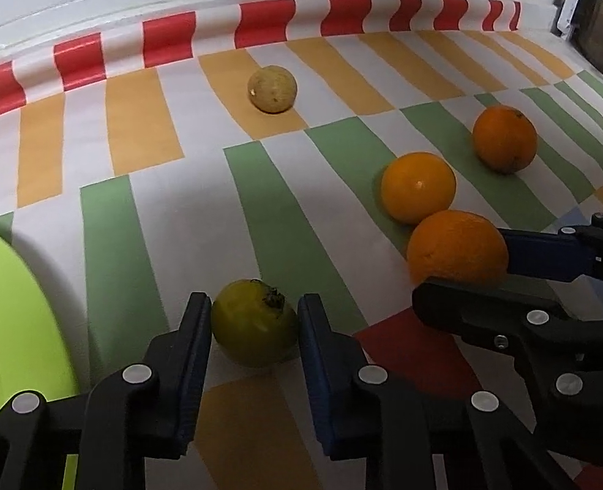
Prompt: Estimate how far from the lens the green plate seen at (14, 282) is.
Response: Around 11.3 cm.

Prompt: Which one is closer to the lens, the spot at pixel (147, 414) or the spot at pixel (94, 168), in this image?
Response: The spot at pixel (147, 414).

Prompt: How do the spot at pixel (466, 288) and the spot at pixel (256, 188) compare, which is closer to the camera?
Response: The spot at pixel (466, 288).

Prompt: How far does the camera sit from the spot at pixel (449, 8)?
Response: Around 30.6 cm.

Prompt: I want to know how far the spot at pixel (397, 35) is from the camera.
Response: Around 30.1 cm.

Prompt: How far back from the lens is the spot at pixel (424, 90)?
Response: Around 24.7 cm.

